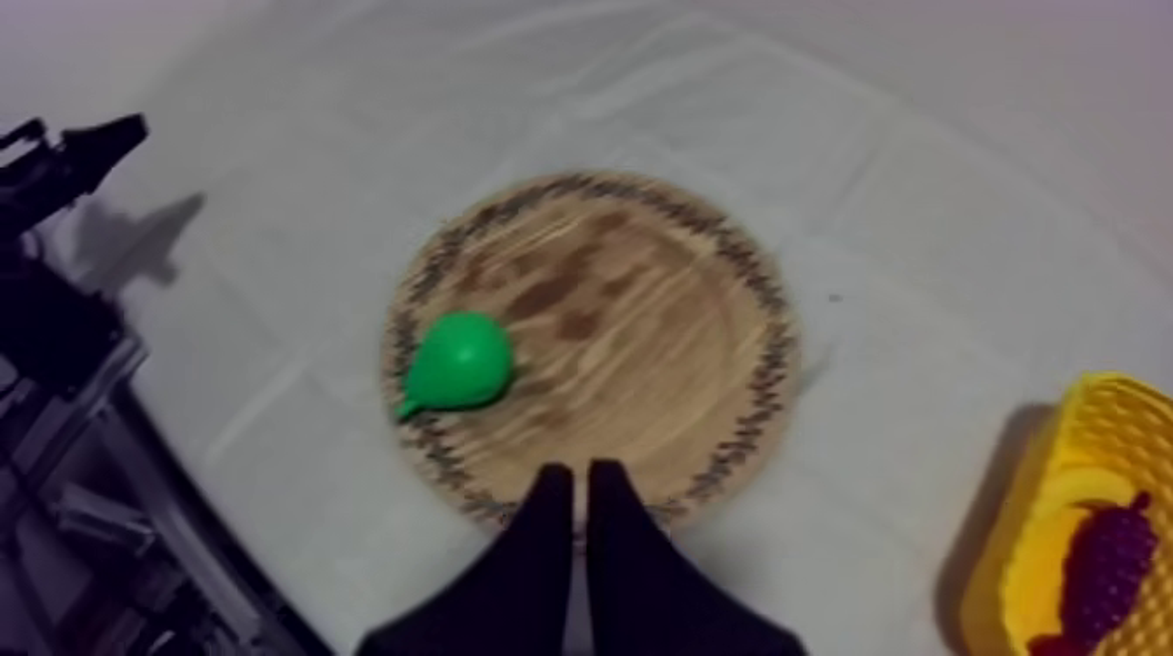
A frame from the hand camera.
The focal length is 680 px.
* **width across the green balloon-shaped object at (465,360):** 7 cm
